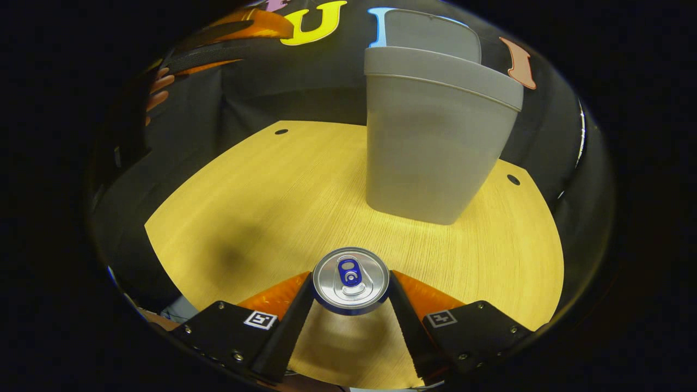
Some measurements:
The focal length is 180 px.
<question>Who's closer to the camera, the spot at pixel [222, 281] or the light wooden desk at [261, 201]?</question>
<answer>The spot at pixel [222, 281].</answer>
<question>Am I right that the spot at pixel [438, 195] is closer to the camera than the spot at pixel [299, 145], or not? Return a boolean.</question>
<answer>True</answer>
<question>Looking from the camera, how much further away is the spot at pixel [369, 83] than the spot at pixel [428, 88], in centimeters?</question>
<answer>~2.6 centimetres.</answer>
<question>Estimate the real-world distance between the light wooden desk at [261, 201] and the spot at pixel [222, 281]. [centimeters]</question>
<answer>~20.4 centimetres.</answer>
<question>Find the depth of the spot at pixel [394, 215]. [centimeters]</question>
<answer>~31.2 centimetres.</answer>
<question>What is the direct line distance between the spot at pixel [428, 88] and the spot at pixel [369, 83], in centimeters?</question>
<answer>~7.0 centimetres.</answer>
